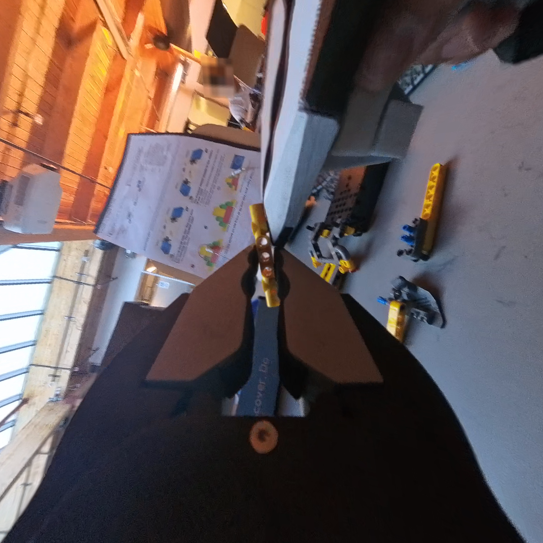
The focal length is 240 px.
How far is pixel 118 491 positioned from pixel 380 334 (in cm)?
7.5

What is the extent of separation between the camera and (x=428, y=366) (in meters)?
0.158

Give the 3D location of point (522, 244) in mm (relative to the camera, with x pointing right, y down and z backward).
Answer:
(134, -14, -131)

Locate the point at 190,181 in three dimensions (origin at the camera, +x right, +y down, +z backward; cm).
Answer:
(-17.8, -19.6, -51.2)

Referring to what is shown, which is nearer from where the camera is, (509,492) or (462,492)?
(462,492)

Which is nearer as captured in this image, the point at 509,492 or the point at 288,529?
the point at 288,529

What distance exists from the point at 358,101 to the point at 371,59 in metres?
0.013

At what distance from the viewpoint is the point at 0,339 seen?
15.095 ft

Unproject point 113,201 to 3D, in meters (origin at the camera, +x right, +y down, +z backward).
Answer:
(-0.415, -0.183, -0.613)

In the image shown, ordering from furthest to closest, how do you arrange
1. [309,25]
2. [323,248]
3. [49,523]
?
[323,248], [309,25], [49,523]

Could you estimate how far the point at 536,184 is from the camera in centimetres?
13.3

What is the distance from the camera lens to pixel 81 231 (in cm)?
415.2

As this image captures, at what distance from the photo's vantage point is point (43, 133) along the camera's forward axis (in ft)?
11.168

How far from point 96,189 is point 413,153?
6.144m

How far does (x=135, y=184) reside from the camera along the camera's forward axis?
578mm

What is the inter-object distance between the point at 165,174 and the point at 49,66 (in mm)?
4605

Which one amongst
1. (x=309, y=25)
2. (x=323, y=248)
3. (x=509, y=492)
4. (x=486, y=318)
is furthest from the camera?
(x=323, y=248)

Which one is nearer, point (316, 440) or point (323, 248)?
point (316, 440)

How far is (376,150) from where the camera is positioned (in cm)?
10.0

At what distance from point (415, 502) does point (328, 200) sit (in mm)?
365

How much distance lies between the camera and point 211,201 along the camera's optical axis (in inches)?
19.69

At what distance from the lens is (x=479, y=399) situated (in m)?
0.129

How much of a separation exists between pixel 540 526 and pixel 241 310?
14.9 centimetres
